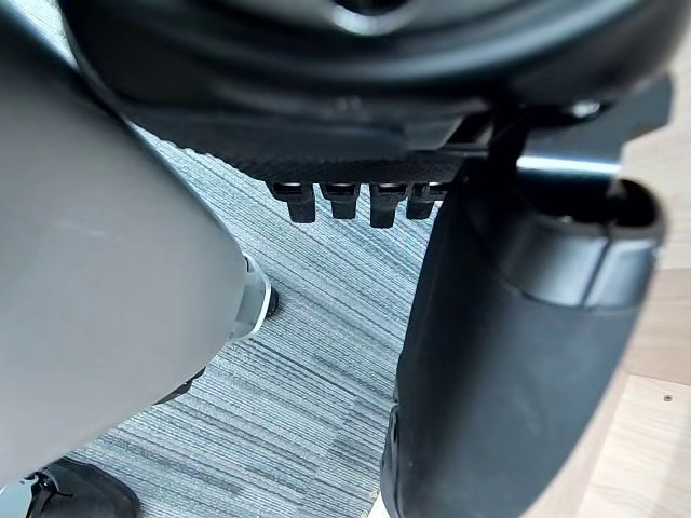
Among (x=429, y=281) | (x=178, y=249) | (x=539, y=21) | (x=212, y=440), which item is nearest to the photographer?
(x=539, y=21)

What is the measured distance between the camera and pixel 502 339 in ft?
0.157

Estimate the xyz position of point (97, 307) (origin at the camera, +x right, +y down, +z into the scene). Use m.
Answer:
(-0.060, 0.007, 0.074)

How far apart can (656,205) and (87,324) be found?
4.35 inches

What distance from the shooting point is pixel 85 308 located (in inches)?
2.79

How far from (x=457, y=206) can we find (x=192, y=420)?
520 mm

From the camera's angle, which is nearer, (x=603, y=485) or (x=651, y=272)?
(x=651, y=272)

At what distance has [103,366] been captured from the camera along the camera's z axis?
80mm

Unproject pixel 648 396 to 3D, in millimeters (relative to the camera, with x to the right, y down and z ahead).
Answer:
(520, 220, 575)

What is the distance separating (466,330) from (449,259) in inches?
0.46

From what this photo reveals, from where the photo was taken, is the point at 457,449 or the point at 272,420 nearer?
the point at 457,449

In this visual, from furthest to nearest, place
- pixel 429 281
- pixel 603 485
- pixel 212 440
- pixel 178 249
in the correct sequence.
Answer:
pixel 603 485, pixel 212 440, pixel 178 249, pixel 429 281

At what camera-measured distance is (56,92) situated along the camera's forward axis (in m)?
0.054

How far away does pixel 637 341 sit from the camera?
1.622ft

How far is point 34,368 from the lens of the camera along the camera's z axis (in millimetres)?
64

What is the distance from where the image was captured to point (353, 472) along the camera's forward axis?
1.730 feet

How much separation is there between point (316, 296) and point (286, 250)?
0.087 m

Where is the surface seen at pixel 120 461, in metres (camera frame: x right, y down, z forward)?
(-0.317, 0.247, 0.423)

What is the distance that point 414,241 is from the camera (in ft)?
1.908

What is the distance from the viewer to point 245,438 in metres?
0.476

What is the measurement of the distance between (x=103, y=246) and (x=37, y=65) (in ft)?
0.114

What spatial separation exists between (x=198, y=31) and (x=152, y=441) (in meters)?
0.540

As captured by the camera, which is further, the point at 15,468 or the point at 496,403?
the point at 15,468
